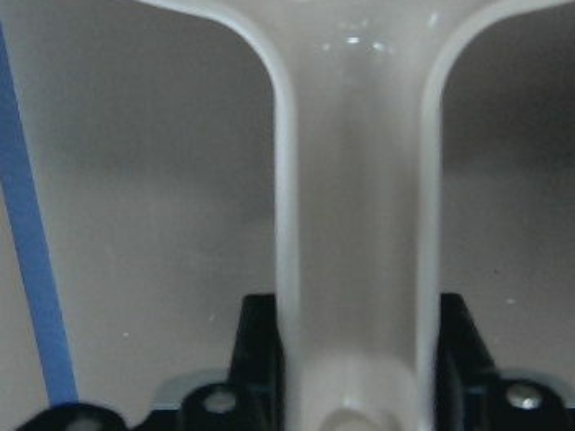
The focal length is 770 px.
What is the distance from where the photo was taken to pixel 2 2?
201 millimetres

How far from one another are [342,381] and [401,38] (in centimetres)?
7.0

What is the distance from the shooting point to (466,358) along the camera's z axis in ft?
0.429

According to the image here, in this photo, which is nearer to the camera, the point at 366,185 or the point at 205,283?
the point at 366,185

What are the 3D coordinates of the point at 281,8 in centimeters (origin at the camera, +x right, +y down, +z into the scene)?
(-0.1, -4.0, 14.6)

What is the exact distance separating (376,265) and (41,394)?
5.45 inches

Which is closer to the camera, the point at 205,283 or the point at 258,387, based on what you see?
the point at 258,387

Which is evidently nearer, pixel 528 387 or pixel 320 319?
pixel 528 387

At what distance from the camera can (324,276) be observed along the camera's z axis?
0.155m

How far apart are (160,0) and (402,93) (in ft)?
0.162

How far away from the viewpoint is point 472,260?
0.223 m

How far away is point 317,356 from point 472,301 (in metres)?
0.086

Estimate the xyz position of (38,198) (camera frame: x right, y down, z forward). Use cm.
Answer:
(-7.2, -0.5, 22.2)

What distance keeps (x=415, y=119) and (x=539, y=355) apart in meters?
0.118

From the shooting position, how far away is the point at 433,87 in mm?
143

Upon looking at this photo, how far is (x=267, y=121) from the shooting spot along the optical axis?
0.689 feet

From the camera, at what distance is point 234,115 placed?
0.210 meters

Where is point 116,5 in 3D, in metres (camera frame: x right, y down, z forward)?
(-0.045, -0.056, 0.200)

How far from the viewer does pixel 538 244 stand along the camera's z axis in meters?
0.220

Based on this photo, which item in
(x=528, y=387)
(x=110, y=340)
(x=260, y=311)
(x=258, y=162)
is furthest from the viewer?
(x=110, y=340)

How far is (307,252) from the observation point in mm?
152

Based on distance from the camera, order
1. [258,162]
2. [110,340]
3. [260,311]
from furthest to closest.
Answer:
[110,340], [258,162], [260,311]

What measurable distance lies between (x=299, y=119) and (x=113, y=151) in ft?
0.281
